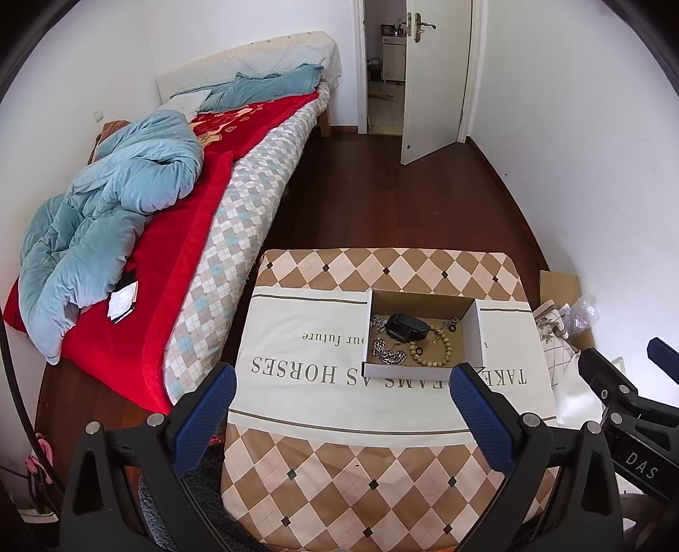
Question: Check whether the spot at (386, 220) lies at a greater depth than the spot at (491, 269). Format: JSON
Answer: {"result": true}

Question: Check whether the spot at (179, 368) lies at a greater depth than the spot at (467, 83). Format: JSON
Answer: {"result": false}

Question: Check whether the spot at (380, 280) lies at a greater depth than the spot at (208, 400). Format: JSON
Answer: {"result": true}

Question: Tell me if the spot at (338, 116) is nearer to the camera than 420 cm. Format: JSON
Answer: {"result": true}

